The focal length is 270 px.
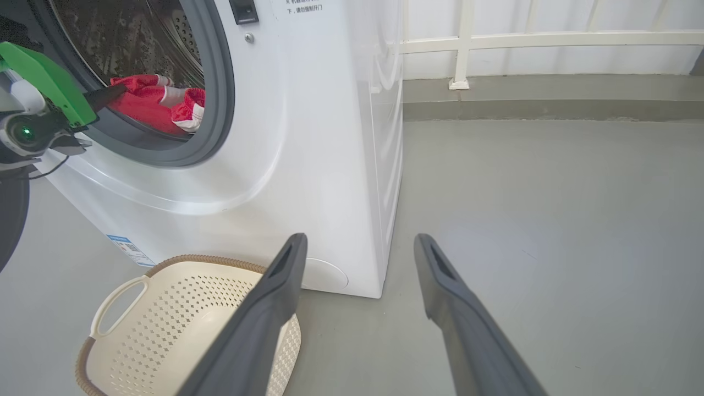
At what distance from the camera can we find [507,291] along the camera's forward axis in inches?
17.72

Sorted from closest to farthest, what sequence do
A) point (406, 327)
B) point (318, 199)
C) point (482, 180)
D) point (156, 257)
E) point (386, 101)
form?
point (318, 199), point (386, 101), point (406, 327), point (156, 257), point (482, 180)

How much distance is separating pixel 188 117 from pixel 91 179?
212mm

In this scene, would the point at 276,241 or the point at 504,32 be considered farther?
the point at 504,32

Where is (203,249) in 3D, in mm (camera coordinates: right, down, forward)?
(-254, 95, 465)

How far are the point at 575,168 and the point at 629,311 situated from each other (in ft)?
1.26

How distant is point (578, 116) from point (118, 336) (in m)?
1.22

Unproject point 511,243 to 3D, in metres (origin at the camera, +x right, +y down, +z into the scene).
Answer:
(0.317, 0.094, 0.521)

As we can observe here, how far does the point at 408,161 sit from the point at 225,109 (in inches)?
22.28

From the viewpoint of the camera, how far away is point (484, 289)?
46.0 cm

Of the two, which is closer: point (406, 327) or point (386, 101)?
point (386, 101)

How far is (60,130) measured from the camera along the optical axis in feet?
0.86

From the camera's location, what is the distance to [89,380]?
324mm

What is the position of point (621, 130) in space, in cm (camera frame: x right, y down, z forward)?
(78.9, -18.7, 74.5)

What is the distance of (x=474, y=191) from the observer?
643 mm

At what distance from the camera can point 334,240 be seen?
361 millimetres

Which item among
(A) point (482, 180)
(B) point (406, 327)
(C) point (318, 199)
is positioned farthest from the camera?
(A) point (482, 180)

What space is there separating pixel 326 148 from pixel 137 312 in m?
0.41

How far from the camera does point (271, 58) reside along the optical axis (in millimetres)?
233

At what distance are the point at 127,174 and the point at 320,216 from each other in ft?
1.02

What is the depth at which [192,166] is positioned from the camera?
0.36 meters

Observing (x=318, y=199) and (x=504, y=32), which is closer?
(x=318, y=199)

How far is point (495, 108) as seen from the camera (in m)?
0.85
